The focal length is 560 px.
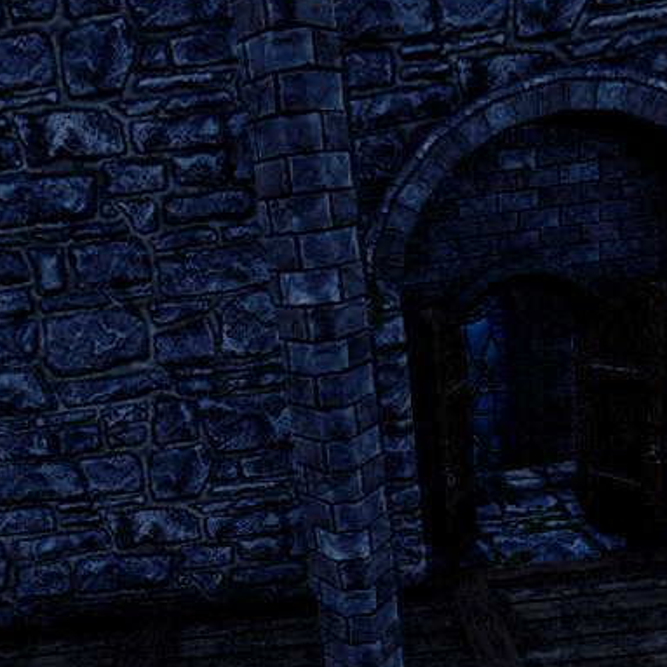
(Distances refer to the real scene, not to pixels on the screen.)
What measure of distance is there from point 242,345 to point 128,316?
100 centimetres

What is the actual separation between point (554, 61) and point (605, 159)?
48.9 inches

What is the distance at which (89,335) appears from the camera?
15.5ft

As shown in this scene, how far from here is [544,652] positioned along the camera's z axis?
4.45 meters

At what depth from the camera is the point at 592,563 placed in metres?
5.36

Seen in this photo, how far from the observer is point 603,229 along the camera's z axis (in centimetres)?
532

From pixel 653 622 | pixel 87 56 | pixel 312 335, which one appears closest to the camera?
pixel 312 335

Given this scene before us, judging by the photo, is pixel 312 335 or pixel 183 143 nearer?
pixel 312 335

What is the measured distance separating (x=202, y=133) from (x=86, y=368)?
223 centimetres

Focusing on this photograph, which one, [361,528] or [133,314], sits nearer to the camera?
[361,528]

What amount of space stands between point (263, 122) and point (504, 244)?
10.6 ft

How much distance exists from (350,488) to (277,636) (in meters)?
2.63

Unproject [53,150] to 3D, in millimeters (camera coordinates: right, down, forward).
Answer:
(-2237, -1453, 4391)

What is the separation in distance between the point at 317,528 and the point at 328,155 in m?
2.08

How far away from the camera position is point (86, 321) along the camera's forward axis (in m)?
4.70

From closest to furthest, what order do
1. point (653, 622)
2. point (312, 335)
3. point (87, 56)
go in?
point (312, 335)
point (87, 56)
point (653, 622)

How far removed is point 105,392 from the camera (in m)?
4.84

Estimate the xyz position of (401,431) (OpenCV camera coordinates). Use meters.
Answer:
(0.57, 0.83, 4.73)

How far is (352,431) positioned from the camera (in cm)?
304

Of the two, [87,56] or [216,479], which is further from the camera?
[216,479]

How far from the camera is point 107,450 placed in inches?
195

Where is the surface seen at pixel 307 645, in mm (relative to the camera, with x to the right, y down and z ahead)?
(-233, 2694, 4786)

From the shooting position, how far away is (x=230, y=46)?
4.26m
